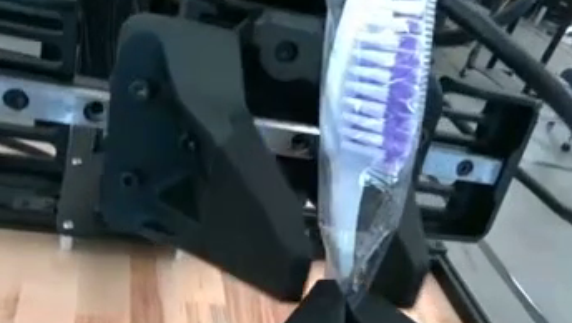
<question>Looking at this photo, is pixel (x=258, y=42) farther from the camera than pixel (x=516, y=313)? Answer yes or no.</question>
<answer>No</answer>
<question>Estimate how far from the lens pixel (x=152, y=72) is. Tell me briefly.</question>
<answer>Pixel (x=152, y=72) sits 5.3 inches from the camera.</answer>
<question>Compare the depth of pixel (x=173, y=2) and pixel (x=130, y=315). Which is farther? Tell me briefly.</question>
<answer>Out of pixel (x=173, y=2) and pixel (x=130, y=315), the one further from the camera is pixel (x=130, y=315).</answer>
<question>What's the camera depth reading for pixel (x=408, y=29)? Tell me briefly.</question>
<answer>In this image, the depth of pixel (x=408, y=29) is roughly 4.1 inches.</answer>
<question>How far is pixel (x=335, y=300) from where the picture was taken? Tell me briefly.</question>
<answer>The camera sees pixel (x=335, y=300) at a depth of 3.6 inches.</answer>
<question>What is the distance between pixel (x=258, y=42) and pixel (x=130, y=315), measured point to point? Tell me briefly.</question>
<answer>Straight-line distance, pixel (x=258, y=42) to pixel (x=130, y=315): 13.7 inches.</answer>
